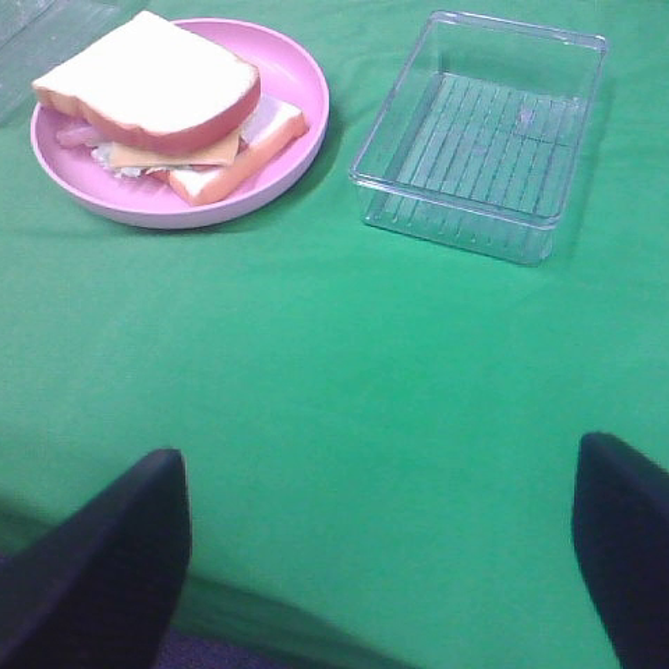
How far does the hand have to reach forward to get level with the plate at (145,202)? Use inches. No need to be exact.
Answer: Around 15 in forward.
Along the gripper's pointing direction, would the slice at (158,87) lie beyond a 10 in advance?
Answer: Yes
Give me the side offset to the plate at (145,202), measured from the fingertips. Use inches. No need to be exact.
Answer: Estimate: 6 in to the left.
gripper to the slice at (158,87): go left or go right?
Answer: From what I can see, left.
